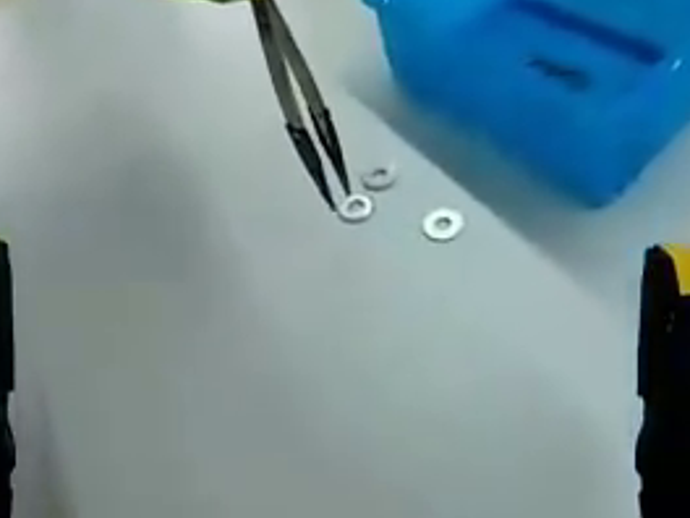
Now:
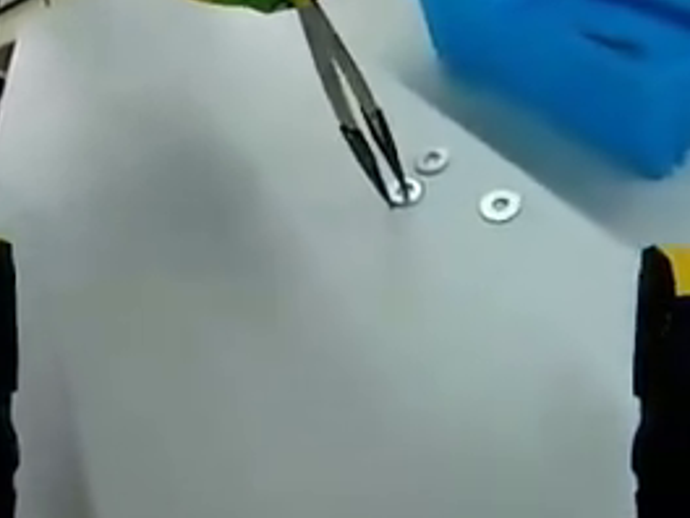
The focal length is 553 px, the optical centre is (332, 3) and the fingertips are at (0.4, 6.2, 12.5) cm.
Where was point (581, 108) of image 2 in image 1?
[528, 135]
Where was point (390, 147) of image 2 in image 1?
[337, 154]
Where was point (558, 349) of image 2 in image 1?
[501, 365]
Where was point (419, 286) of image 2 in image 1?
[362, 299]
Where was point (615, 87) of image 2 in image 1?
[564, 116]
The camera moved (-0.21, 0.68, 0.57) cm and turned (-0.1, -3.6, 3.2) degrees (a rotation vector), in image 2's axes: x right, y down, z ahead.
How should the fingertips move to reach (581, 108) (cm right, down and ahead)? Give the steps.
In image 1: (528, 135)
Lens distortion: too large to triangulate
Depth by eye ~ 20.0 cm
Right of the camera ~ 9.8 cm
Down from the camera ~ 4.1 cm
Offset = (right, down, depth) - fingertips = (9.8, 4.1, 20.0) - (0.4, 6.2, 12.5) = (9.4, -2.1, 7.5) cm
Between the fingers? no
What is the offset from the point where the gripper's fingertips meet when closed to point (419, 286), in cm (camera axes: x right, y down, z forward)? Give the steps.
In image 1: (362, 299)
Lens distortion: too large to triangulate
Depth by eye ~ 17.2 cm
Right of the camera ~ 3.0 cm
Down from the camera ~ 9.8 cm
Offset = (right, down, depth) - fingertips = (3.0, 9.8, 17.2) - (0.4, 6.2, 12.5) = (2.6, 3.6, 4.7) cm
Between the fingers? no
